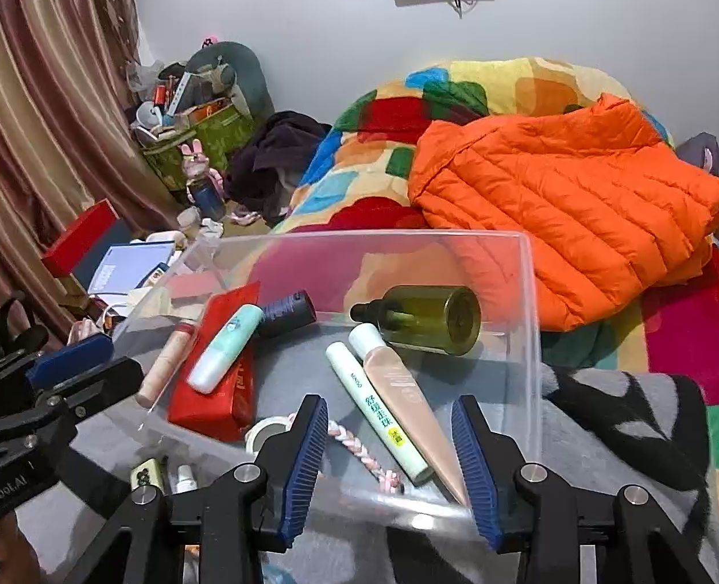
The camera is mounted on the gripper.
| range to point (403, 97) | 68.3 cm |
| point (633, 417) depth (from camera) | 14.2 cm |
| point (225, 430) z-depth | 19.7 cm |
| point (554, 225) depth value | 35.0 cm |
